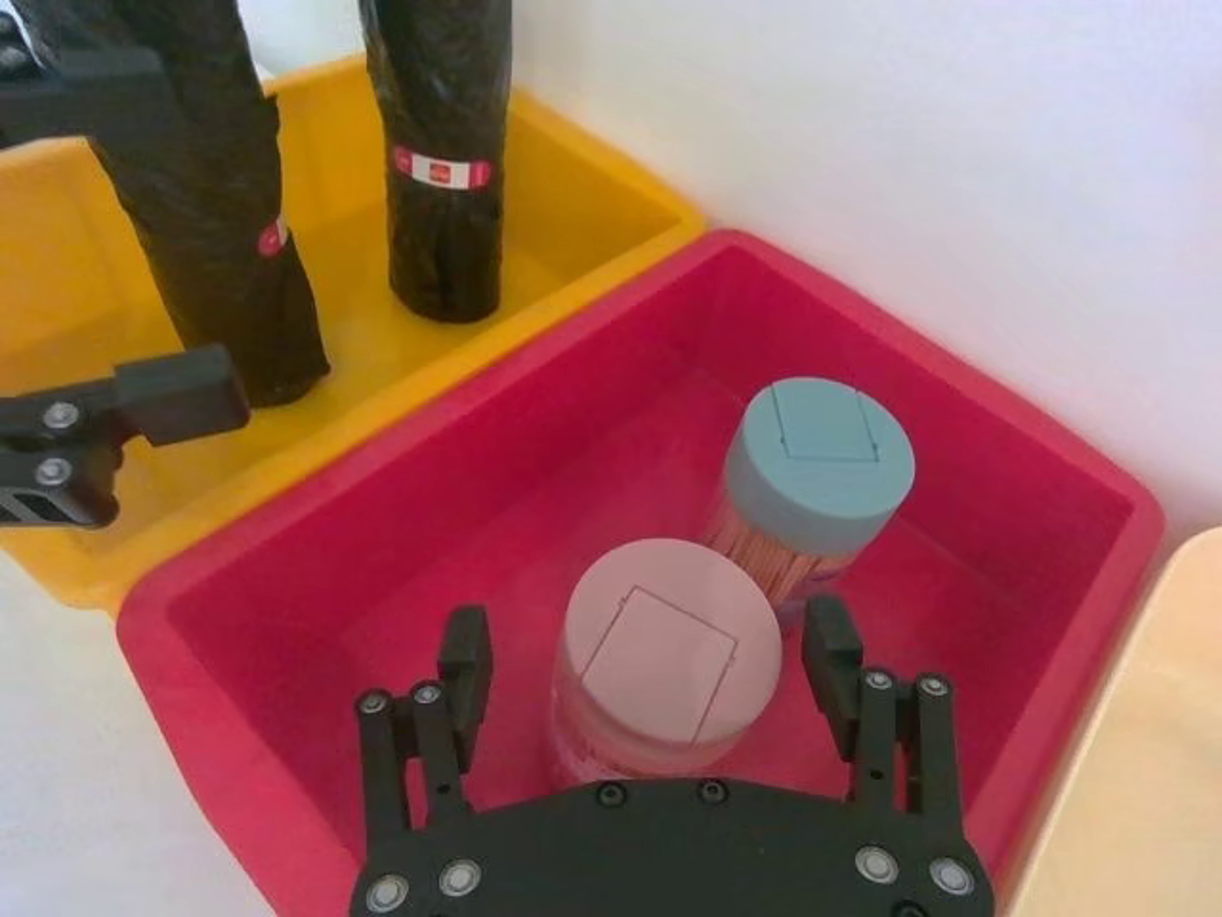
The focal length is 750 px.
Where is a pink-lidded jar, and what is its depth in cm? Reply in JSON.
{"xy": [663, 652], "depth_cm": 16.0}
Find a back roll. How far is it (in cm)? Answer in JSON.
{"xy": [442, 170], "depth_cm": 26.4}
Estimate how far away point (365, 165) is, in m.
0.339
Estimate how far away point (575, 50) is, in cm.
29.9
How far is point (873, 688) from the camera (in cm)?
14.4
